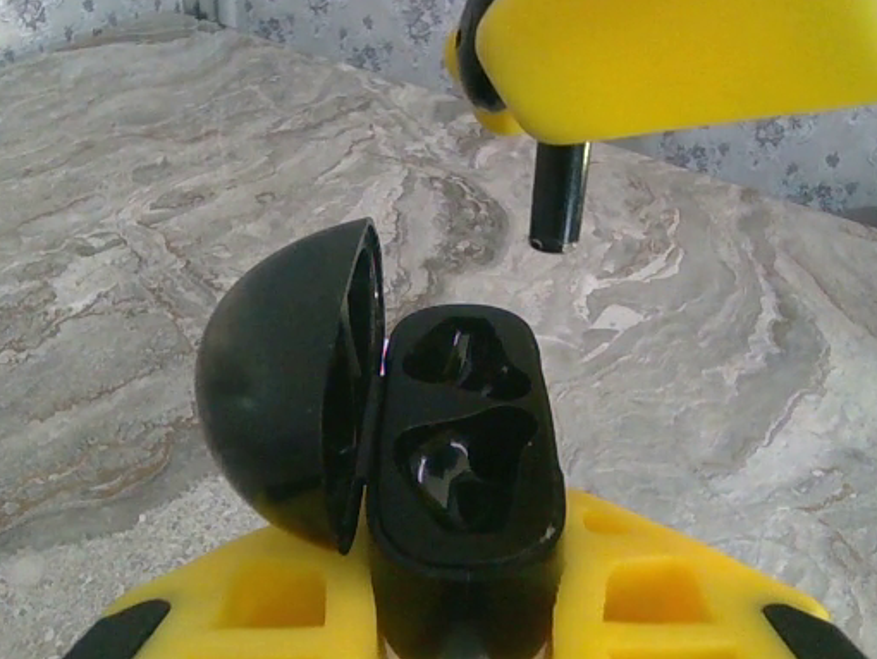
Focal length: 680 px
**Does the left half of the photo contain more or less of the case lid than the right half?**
more

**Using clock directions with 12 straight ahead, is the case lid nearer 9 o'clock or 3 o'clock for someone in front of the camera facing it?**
3 o'clock

